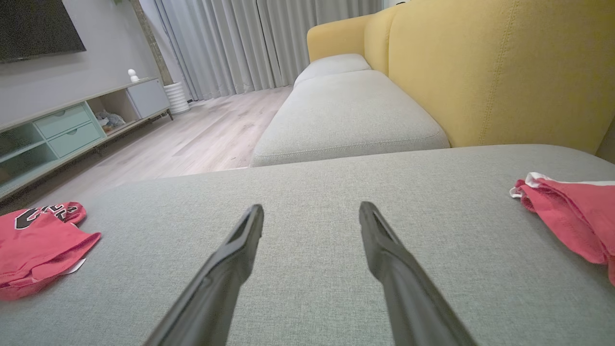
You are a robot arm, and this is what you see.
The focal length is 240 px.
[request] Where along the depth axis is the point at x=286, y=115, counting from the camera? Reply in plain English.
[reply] The z-distance from the camera to the point at x=286, y=115 is 88.5 centimetres.
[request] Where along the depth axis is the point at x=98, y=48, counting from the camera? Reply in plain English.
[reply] The z-distance from the camera to the point at x=98, y=48 is 235.9 centimetres.
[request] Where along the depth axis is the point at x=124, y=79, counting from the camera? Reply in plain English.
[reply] The z-distance from the camera to the point at x=124, y=79 is 264.0 centimetres.
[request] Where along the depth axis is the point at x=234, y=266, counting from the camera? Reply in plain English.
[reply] The z-distance from the camera to the point at x=234, y=266 is 8.1 centimetres.
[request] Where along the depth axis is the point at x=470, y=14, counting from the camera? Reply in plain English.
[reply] The z-distance from the camera to the point at x=470, y=14 is 52.7 centimetres.
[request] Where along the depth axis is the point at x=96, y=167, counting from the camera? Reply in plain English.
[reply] The z-distance from the camera to the point at x=96, y=167 is 193.7 centimetres.
